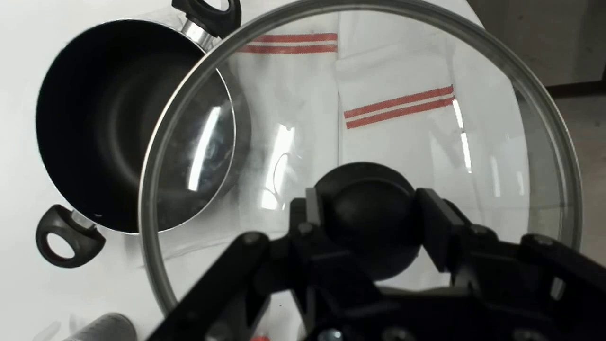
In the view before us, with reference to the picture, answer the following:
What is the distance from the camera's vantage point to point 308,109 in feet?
1.536

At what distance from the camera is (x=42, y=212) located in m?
0.533

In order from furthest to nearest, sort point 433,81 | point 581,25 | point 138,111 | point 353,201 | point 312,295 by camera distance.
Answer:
point 581,25, point 138,111, point 433,81, point 353,201, point 312,295

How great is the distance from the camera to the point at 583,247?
122.8 centimetres

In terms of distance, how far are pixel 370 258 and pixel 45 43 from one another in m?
0.573

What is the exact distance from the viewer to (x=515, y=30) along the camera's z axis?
1153 mm

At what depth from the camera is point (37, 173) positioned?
526mm

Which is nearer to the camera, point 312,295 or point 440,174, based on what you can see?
point 312,295

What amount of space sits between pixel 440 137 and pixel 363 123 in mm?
102

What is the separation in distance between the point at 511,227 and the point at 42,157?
0.592 metres

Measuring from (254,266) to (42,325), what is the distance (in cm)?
64.6

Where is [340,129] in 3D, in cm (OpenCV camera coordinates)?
(4.9, -5.7, 46.7)

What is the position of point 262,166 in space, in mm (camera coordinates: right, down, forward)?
(-57, -8, 482)

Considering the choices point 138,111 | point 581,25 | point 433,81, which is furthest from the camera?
point 581,25

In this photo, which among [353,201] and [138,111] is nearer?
[353,201]

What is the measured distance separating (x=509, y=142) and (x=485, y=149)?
0.030 metres

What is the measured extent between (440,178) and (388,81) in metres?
0.146

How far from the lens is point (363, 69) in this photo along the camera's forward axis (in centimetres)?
45.5

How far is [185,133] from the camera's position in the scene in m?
0.208

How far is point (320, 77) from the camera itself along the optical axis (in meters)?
0.461

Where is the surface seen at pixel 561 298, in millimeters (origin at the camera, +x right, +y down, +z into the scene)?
(84, 41, 114)

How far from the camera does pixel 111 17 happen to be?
484 millimetres

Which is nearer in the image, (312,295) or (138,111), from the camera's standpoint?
(312,295)
